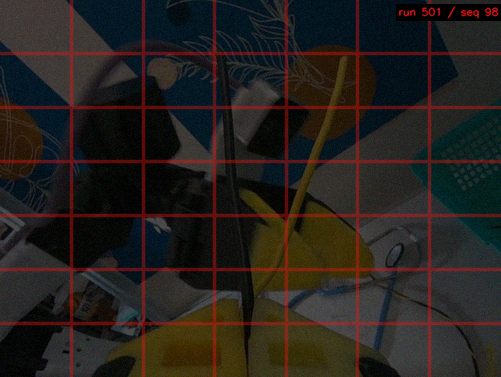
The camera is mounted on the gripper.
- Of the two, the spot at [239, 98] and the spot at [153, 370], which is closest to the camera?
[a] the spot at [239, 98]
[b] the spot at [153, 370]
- [b] the spot at [153, 370]
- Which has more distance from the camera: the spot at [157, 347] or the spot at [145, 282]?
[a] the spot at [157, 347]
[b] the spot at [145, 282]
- [b] the spot at [145, 282]
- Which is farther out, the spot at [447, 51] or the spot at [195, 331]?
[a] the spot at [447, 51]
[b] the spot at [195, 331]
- [a] the spot at [447, 51]
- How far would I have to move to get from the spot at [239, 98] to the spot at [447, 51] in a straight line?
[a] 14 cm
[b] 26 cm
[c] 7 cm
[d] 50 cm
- [d] 50 cm
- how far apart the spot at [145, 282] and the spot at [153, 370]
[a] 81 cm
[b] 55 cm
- [a] 81 cm
